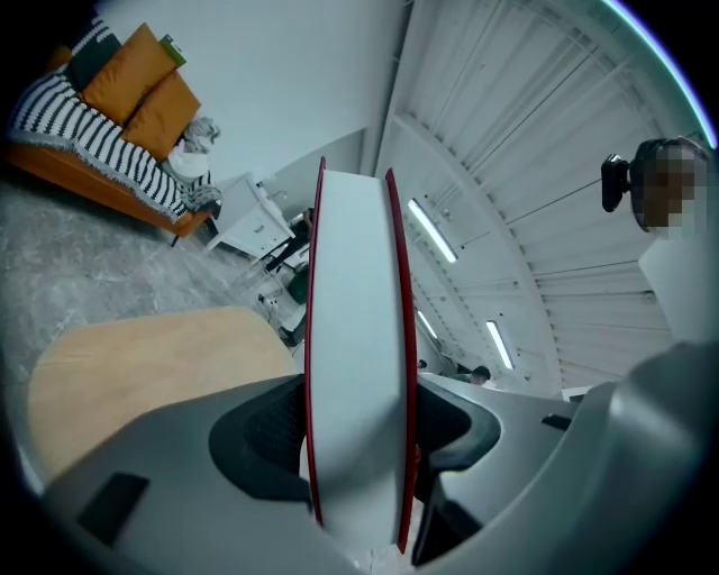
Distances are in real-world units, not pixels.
As the crow flies, pixel column 467, row 258 to pixel column 303, row 300 is 3.13m.
The segment joining pixel column 461, row 262 and pixel column 272, row 281 has a length of 3.34m.
The z-distance from the camera to pixel column 461, row 262 is 2.76m.
The camera sees pixel column 472, row 321 at a depth of 3.43m.
The distance between the camera and pixel column 467, row 258 comes out to 2.54m.
The distance from the camera to pixel column 272, row 281 is 2.72m.
The depth of pixel column 248, row 224 is 1.56m.
As far as I can tell, pixel column 404, row 192 is 2.87m from the camera.
